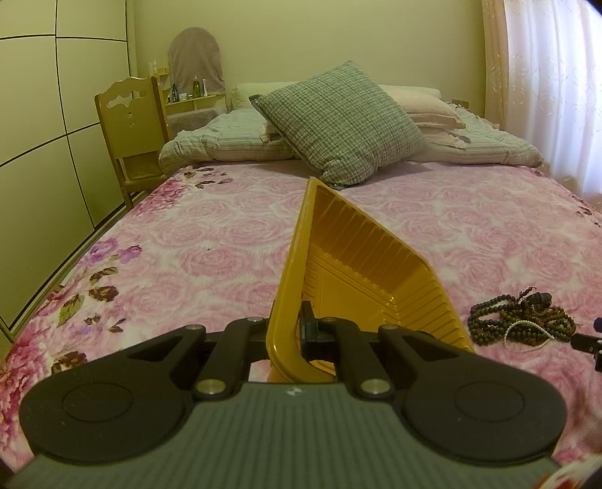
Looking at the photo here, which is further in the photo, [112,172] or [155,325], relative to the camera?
[112,172]

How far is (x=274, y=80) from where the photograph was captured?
1832 mm

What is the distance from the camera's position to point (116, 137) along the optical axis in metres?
1.14

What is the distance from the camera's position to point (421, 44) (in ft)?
5.29

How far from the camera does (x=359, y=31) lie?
1611 mm

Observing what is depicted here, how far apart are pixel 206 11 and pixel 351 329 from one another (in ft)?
7.69

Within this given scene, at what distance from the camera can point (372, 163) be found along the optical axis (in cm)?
72.4

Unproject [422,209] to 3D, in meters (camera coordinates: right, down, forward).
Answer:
(0.294, -0.063, 0.591)

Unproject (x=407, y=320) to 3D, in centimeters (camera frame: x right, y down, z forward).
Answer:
(14.2, 10.3, 31.9)

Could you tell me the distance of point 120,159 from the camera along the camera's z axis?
1261 mm

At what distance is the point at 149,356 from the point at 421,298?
1.088ft

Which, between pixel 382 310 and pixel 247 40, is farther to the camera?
pixel 247 40

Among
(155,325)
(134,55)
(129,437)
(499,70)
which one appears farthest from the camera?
(134,55)

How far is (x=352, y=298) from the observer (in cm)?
31.0

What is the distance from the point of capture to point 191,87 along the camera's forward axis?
1.81 metres

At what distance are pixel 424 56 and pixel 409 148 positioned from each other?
1588 mm

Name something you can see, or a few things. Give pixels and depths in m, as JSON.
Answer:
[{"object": "yellow tray", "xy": [375, 263], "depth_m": 0.358}, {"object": "bed", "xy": [188, 243], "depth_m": 0.496}]

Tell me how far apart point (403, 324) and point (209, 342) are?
29.5 centimetres
